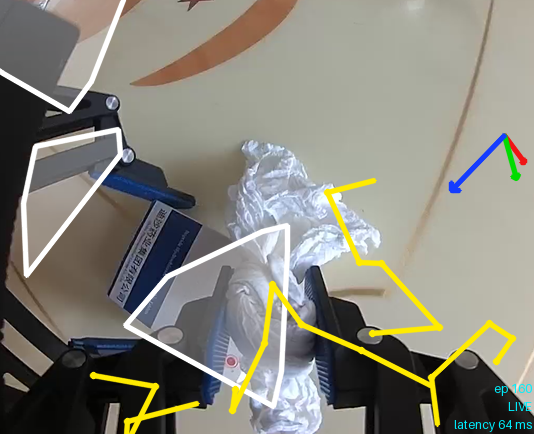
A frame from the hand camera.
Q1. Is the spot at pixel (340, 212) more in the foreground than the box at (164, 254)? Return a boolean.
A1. True

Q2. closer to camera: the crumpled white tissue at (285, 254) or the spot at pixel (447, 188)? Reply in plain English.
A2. Comparing how far the crumpled white tissue at (285, 254) and the spot at pixel (447, 188) are from the camera, the nearer is the crumpled white tissue at (285, 254).

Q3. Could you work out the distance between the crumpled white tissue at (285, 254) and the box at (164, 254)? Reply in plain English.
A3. The crumpled white tissue at (285, 254) and the box at (164, 254) sit about 8.2 cm from each other.

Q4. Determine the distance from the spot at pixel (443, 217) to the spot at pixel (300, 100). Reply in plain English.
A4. The straight-line distance between the spot at pixel (443, 217) and the spot at pixel (300, 100) is 10.8 cm.

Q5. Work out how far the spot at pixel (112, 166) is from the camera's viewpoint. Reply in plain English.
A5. The camera depth at the spot at pixel (112, 166) is 14.0 cm.

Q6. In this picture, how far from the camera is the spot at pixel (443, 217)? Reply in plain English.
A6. From the viewpoint of this photo, the spot at pixel (443, 217) is 15.1 cm away.

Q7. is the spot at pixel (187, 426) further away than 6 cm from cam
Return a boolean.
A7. True

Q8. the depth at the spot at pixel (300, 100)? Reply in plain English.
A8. The distance between the lens and the spot at pixel (300, 100) is 18.6 cm.

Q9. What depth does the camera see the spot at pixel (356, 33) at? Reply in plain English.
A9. The distance from the camera to the spot at pixel (356, 33) is 19.3 cm.

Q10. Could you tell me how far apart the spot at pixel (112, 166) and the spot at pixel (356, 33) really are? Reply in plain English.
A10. The real-world distance between the spot at pixel (112, 166) and the spot at pixel (356, 33) is approximately 18.0 cm.

